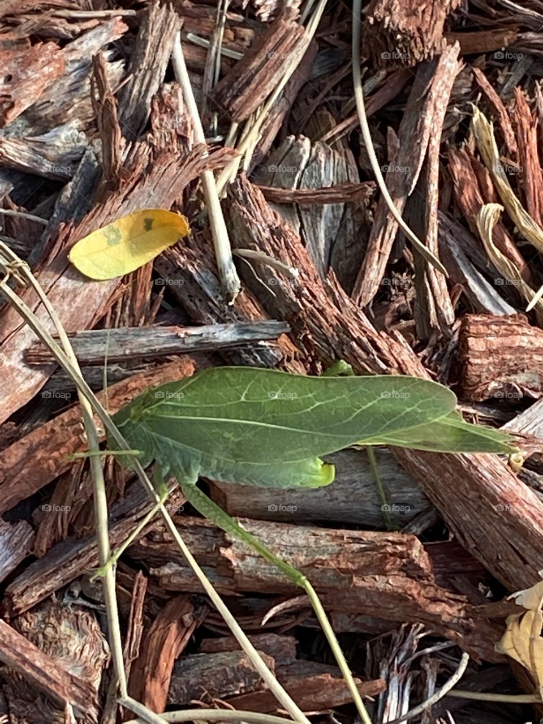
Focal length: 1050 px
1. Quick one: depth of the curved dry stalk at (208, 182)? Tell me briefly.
Looks like 17.2 cm.
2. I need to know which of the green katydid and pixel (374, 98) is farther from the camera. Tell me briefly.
Pixel (374, 98) is the farther one.
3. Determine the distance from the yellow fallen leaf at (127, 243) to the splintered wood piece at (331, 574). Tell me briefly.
That's roughly 5.9 cm.
